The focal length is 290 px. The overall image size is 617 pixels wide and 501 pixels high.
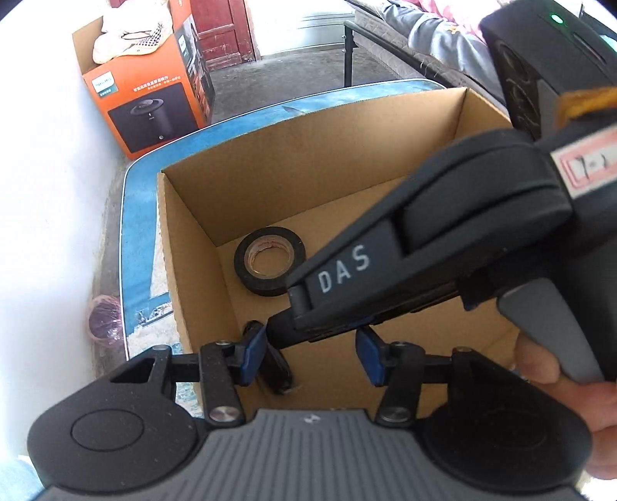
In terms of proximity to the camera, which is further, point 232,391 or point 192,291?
point 192,291

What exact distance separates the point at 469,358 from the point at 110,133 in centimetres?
151.6

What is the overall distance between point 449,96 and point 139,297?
1.277 feet

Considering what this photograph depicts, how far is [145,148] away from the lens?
1121mm

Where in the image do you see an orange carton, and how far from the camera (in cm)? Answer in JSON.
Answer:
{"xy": [146, 100], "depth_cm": 92.3}

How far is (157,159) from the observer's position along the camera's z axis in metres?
0.386

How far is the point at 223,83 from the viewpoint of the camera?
142.4cm

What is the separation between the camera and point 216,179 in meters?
0.226

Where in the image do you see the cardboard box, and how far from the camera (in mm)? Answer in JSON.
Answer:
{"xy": [185, 247], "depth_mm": 185}

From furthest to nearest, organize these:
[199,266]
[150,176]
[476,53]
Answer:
[476,53] > [150,176] > [199,266]

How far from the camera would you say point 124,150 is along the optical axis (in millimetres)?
1091

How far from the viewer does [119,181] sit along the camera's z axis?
1078mm

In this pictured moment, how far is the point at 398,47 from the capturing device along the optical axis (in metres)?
0.743

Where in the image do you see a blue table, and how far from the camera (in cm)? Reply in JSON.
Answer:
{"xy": [127, 231], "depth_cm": 31.7}

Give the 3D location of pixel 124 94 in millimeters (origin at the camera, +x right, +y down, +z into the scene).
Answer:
(-738, -638, 863)

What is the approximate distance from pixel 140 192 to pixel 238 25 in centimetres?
163.3

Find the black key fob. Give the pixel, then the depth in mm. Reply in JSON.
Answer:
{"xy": [274, 366], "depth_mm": 207}

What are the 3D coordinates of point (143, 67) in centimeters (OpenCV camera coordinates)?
(-62.0, -70.0, 79.4)

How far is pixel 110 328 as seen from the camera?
0.670 metres

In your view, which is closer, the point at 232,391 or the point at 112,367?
the point at 232,391

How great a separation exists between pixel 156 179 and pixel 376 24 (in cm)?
98.0
